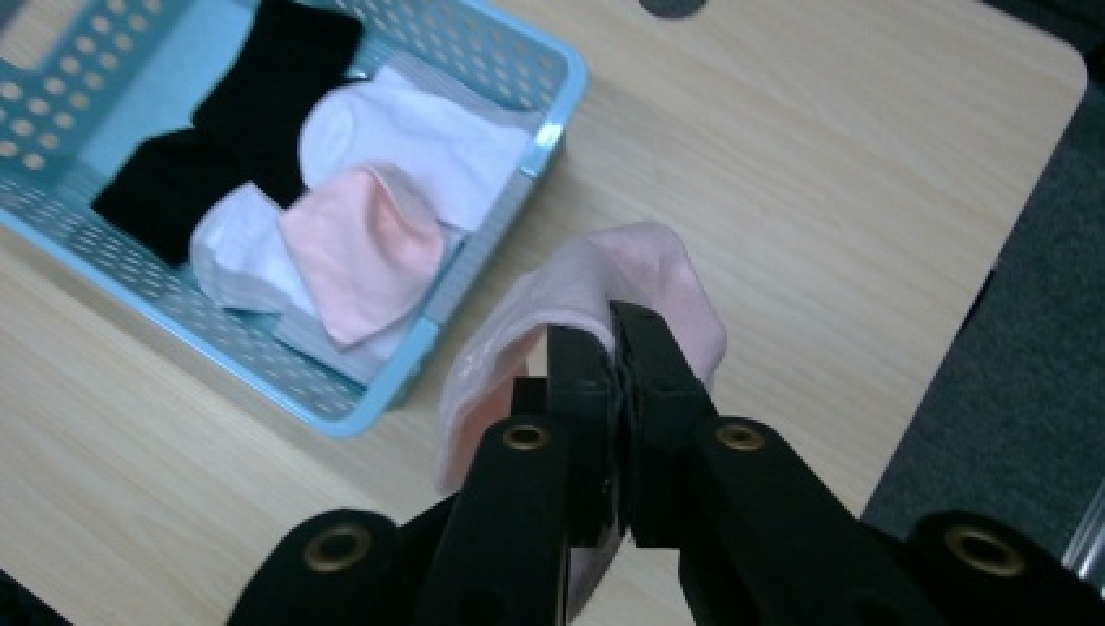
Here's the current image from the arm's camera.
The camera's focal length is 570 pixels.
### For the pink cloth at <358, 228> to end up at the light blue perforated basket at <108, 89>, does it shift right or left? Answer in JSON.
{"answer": "left"}

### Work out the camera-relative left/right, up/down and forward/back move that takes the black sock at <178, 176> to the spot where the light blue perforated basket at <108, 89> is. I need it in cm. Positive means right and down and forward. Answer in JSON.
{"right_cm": -5, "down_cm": -6, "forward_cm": 1}

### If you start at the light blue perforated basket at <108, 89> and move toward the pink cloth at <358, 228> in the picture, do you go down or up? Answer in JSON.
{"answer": "down"}

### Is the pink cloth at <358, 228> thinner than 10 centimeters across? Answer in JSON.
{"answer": true}

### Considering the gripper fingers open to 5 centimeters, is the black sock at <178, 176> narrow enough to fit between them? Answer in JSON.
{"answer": false}

